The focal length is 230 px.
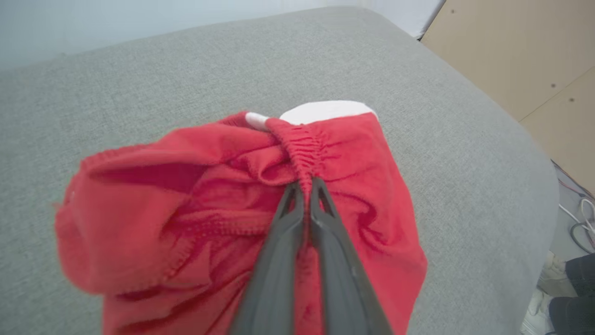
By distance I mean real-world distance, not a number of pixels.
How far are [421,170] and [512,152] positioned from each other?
0.203 meters

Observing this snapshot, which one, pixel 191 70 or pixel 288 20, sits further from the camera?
pixel 288 20

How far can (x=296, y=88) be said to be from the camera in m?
0.233

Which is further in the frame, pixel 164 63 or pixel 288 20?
pixel 288 20

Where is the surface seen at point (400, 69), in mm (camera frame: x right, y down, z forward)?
(150, -157, 326)

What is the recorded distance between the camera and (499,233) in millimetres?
233

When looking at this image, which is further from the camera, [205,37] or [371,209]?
[205,37]

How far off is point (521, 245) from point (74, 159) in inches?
16.22

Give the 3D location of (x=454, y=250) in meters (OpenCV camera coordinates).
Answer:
(0.144, 0.068, 0.202)

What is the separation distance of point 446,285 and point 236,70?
275 millimetres

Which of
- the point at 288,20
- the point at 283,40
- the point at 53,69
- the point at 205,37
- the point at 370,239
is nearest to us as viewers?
the point at 370,239

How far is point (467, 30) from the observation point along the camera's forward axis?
32.41 inches

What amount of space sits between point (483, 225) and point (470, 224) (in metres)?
0.019

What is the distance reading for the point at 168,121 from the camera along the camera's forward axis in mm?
173

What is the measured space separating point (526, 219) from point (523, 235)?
27 millimetres

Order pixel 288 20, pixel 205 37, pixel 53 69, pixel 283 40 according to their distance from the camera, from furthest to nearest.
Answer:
pixel 288 20
pixel 283 40
pixel 205 37
pixel 53 69

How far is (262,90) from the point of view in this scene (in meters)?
0.218

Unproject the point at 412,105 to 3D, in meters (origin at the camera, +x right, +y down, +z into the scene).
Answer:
(0.145, -0.089, 0.283)

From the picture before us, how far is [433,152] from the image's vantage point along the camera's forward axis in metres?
0.251

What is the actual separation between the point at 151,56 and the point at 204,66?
1.94 inches

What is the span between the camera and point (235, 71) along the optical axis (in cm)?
22.3

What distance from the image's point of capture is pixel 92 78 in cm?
17.8

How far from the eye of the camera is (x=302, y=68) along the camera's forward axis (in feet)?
0.839
